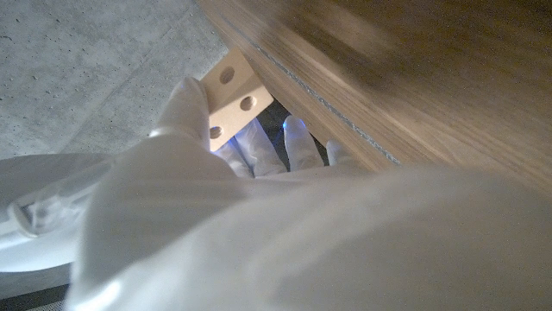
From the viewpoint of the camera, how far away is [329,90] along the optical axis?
26.4 cm

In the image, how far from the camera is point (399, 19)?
0.378ft

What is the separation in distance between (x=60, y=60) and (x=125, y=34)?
0.177 metres

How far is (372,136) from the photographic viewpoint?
253 mm

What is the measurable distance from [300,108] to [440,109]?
13.48 inches

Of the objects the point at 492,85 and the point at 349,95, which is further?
the point at 349,95

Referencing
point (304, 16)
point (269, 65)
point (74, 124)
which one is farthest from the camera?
point (74, 124)

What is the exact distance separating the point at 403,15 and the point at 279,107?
54.2 centimetres

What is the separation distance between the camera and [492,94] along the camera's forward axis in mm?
103

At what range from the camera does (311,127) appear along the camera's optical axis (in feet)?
1.660

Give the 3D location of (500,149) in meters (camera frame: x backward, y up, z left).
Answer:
(-0.121, 0.006, -0.143)

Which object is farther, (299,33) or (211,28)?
(211,28)

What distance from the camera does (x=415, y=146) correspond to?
191mm

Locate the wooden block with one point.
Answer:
(233, 103)

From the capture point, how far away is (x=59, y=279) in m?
1.120

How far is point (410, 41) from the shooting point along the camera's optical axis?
0.394 ft

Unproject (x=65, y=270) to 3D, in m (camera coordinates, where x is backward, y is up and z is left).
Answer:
(-1.097, -0.577, 1.172)

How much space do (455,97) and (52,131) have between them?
3.175ft
